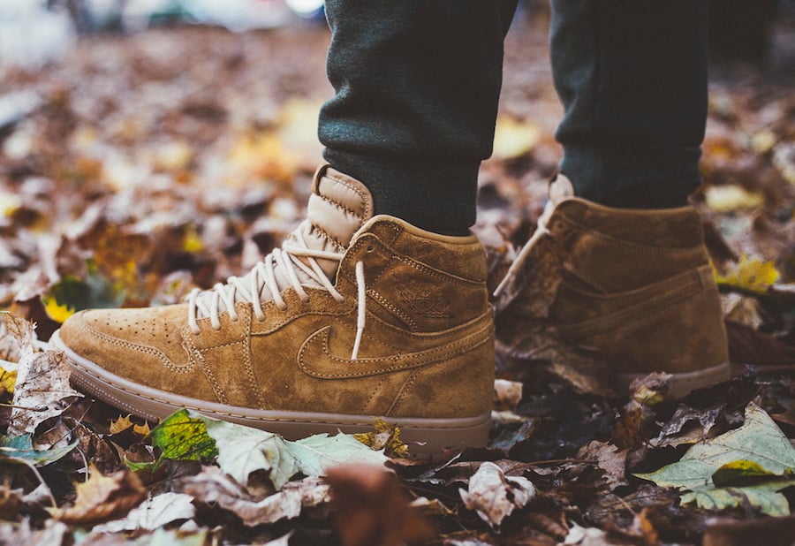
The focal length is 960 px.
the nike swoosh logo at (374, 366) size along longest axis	13.5 cm
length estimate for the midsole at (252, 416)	28.9 cm
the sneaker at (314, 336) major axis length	29.5 cm
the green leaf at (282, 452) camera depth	59.7 cm
